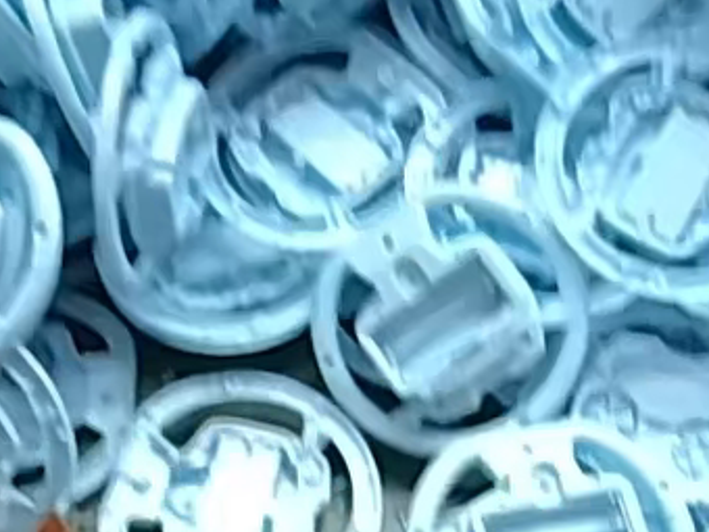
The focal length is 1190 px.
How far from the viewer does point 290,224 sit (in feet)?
1.637

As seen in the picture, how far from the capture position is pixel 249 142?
51.1 cm

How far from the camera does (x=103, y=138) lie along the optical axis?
416mm

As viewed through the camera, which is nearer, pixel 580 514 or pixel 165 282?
pixel 580 514

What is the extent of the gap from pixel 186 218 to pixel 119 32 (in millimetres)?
81

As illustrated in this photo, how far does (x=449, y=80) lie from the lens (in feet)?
1.676

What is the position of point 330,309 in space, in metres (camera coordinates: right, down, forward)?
(-0.010, 0.017, 0.473)

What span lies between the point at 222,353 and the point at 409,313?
82 millimetres

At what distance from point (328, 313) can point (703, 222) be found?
150 millimetres

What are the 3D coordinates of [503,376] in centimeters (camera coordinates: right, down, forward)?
(5.7, 4.2, 45.6)

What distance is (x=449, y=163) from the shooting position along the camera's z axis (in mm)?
491

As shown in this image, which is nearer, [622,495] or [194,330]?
[622,495]

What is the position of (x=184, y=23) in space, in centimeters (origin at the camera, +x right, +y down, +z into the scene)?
(-6.9, -9.8, 48.6)

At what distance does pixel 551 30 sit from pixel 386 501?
0.199 metres

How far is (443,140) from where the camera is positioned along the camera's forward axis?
494mm

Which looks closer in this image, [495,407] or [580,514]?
[580,514]

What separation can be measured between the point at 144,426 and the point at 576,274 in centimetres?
17.8

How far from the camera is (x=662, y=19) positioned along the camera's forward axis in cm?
50.3

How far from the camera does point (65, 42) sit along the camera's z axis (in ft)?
1.377

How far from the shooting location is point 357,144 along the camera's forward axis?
51.1 cm

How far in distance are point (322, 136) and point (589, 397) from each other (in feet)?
0.515
